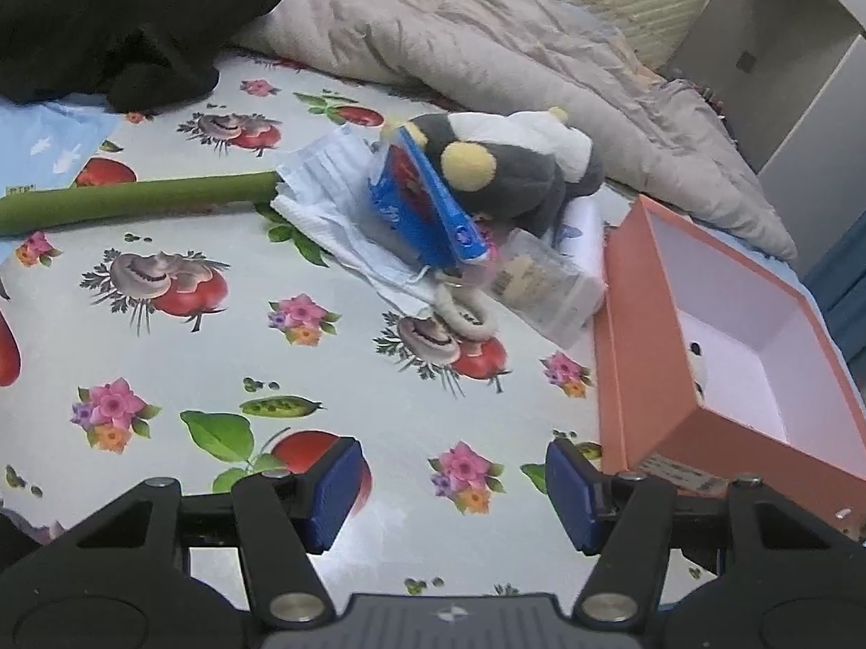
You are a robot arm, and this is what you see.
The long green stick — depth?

334 millimetres

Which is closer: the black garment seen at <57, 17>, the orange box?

the black garment

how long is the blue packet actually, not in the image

138 millimetres

